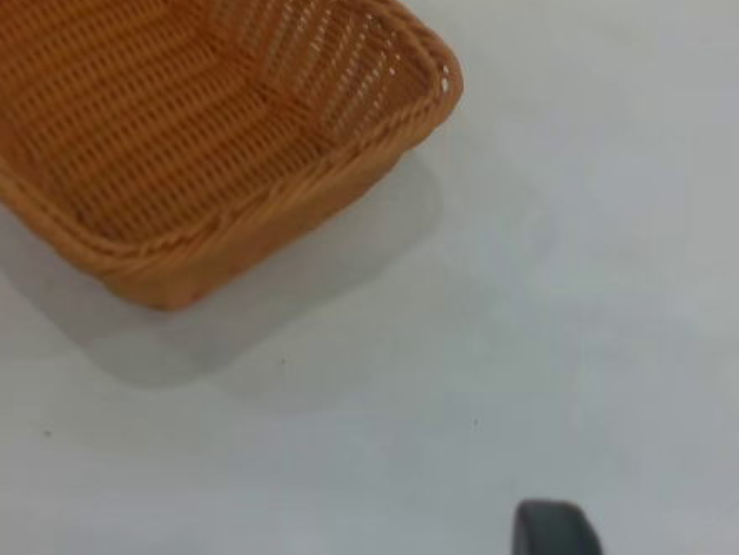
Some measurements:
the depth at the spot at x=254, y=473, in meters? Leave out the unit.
0.445
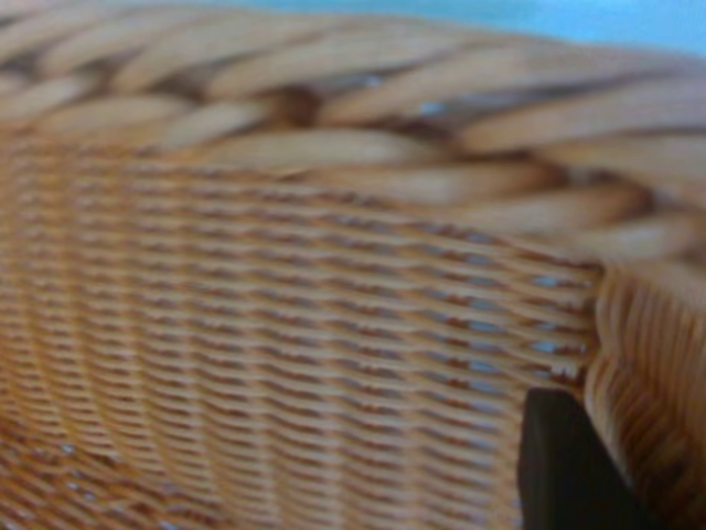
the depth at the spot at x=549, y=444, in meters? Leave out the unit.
0.104
